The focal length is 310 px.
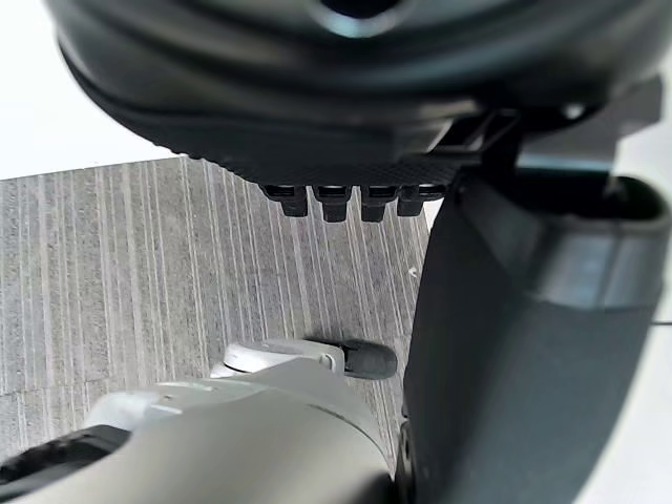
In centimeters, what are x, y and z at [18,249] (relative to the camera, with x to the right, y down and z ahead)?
(-65.6, -3.7, 60.3)

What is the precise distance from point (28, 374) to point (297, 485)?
0.80m

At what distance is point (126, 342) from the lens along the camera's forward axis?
0.60 metres

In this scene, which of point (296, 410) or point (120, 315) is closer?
point (296, 410)

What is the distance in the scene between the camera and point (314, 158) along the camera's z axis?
61mm

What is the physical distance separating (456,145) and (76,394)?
0.79m

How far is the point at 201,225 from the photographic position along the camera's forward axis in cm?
64.2

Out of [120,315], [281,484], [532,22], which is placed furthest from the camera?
[120,315]

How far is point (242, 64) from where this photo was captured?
0.04 meters

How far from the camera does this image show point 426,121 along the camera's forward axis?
0.05 m

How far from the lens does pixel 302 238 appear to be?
0.65 metres

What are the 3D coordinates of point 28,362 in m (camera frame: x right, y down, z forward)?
(-0.607, 0.178, 0.577)

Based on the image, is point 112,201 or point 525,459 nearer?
point 525,459

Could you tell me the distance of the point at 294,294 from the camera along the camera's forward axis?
63.4cm

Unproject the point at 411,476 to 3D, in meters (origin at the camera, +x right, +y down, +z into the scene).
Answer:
(0.013, 0.045, 0.068)

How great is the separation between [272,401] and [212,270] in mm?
606

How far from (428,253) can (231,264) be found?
0.62m

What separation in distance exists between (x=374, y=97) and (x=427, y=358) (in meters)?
0.05

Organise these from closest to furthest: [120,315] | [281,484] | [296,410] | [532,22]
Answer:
[532,22]
[281,484]
[296,410]
[120,315]

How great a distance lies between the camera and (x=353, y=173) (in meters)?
0.08

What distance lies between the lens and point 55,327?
0.59 meters

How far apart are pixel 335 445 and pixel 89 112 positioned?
0.66 meters

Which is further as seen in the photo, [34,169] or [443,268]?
[34,169]
